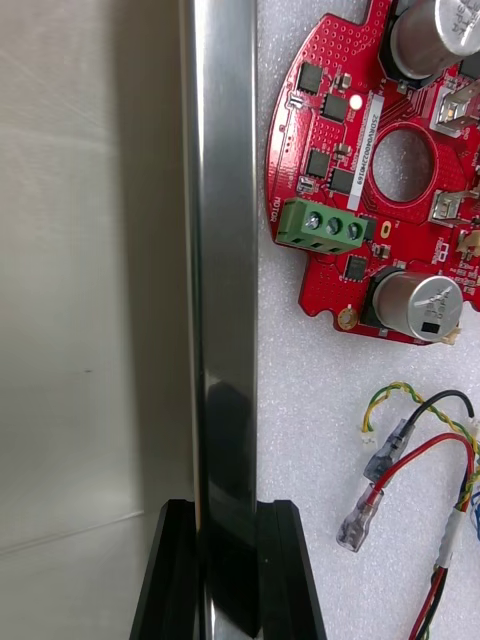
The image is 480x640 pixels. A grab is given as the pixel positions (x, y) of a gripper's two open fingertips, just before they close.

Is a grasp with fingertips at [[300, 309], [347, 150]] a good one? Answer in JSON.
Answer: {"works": true}

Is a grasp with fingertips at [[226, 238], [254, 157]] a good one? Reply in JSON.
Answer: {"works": false, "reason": "misses"}

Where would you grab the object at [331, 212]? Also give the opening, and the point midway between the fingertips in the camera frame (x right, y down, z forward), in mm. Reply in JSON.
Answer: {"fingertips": [[304, 280], [331, 177]], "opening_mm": 38, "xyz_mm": [31, -32, 143]}

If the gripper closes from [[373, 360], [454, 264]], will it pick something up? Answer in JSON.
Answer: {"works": true}

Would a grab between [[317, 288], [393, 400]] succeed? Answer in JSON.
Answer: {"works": false, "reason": "misses"}

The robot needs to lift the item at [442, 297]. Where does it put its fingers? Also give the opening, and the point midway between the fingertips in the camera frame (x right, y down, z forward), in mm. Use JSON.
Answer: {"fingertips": [[390, 357], [423, 244]], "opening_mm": 46, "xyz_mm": [69, -7, 155]}

